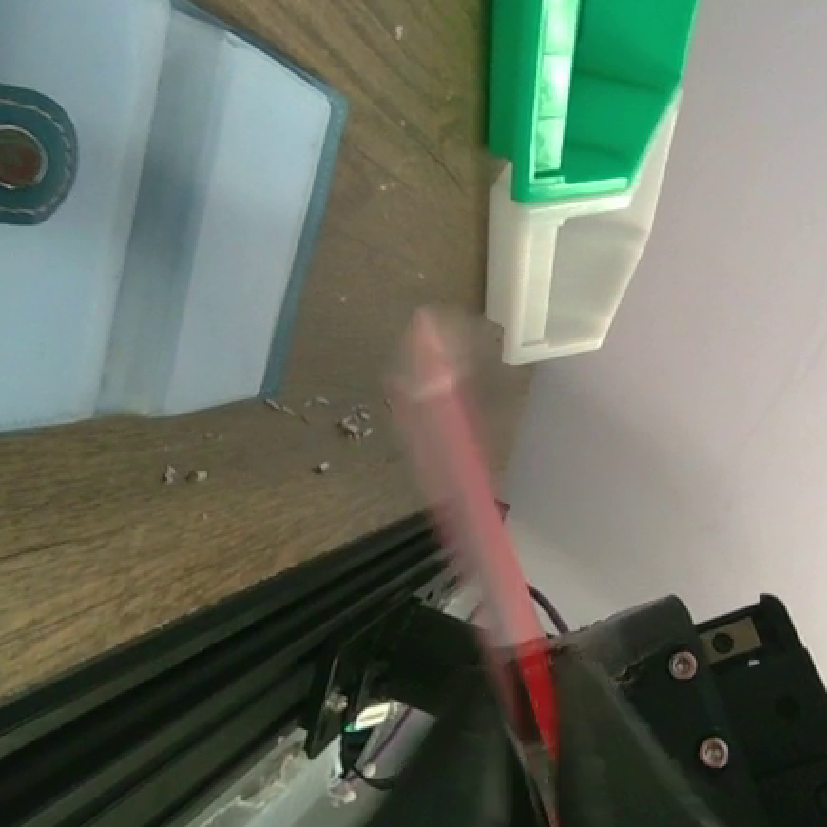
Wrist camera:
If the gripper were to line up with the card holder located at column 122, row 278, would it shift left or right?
The answer is left.
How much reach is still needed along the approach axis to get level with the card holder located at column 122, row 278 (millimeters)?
102 mm ahead.
